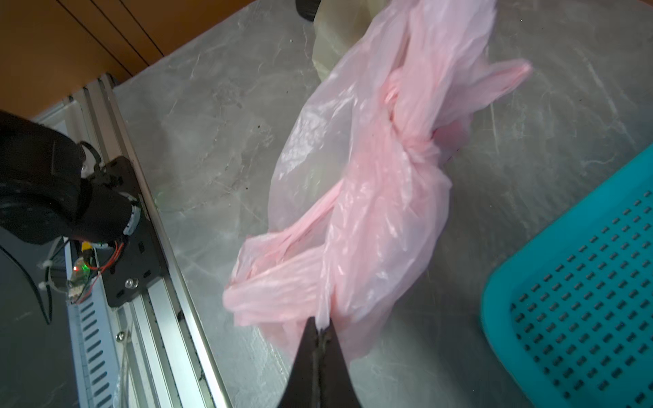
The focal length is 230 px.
Of pixel x=363, y=190 and pixel x=62, y=142, the shallower in depth is pixel x=363, y=190.
In camera coordinates, the knot at x=418, y=147 has a depth of 9.3 cm.
The distance between the lens and pixel x=182, y=88 is 39.8 cm.
In this photo, of pixel x=96, y=299 and pixel x=122, y=168, the more distant one is pixel x=122, y=168.
The distance between the camera and pixel x=214, y=157 comes out to 33.2 cm.
Looking through the camera, pixel x=171, y=161 is about 34.1 cm away.
Taking depth into account, pixel x=96, y=299 and the knot at x=418, y=147 are 38.7 cm apart.
The actual distance between pixel x=122, y=168 and pixel x=214, y=157 is close to 13.9 cm.
